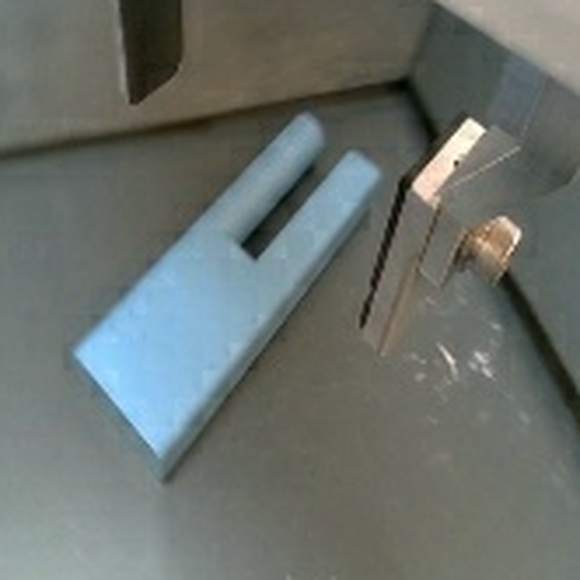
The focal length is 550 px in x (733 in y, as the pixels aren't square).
depth to pixel (124, 578) = 19 centimetres
estimated 3D distance, pixel (204, 441) to pixel (504, 441) = 12 centimetres
est. distance pixel (54, 340) to pixel (124, 578) = 8 centimetres
